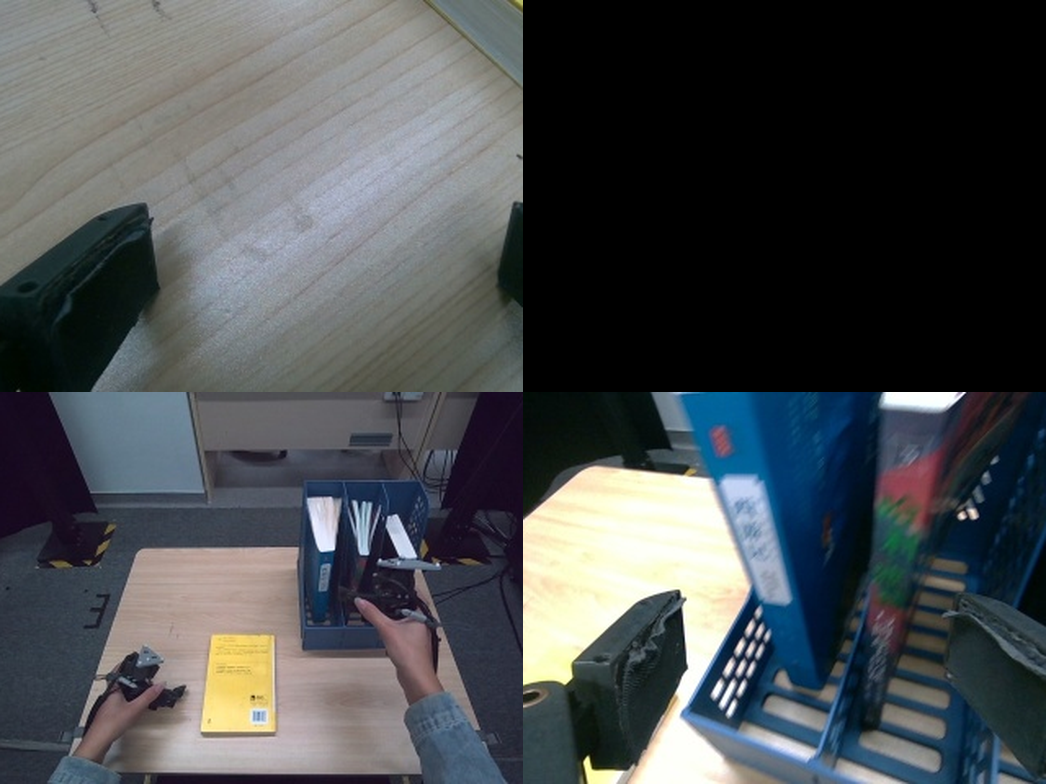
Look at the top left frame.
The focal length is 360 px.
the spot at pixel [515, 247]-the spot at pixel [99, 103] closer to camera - The spot at pixel [515, 247]
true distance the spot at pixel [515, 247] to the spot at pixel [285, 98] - 8 cm
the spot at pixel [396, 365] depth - 9 cm
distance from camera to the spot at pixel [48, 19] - 14 cm
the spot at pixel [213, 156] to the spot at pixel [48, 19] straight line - 9 cm
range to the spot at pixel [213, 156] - 11 cm
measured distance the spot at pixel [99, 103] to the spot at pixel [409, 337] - 12 cm
